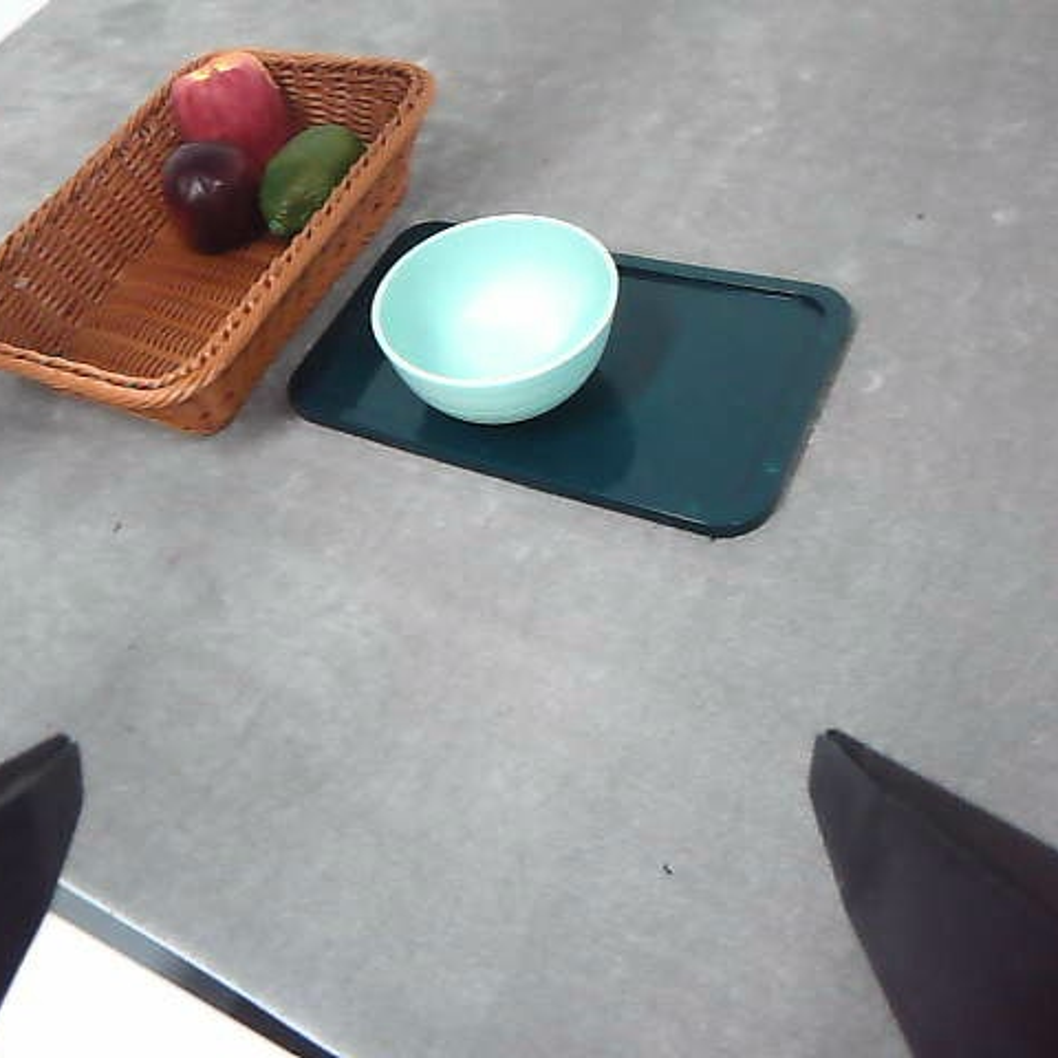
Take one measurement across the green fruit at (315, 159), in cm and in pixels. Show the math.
Real span ≈ 7.4 cm
Edge pixels: (265, 218), (344, 126)
Apparent span = √((344 − 265)² + (218 − 126)²) = 121 px
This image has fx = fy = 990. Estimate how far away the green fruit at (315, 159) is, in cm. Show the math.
Depth = focal length × real span ÷ apparent span = 990 × 7.4 ÷ 121 = 60.5 cm
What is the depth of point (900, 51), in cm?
62.4
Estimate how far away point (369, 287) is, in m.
0.589
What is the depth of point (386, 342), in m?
0.475
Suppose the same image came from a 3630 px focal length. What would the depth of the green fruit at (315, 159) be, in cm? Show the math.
Depth = focal length × real span ÷ apparent span = 3630 × 7.4 ÷ 121 = 222.0 cm
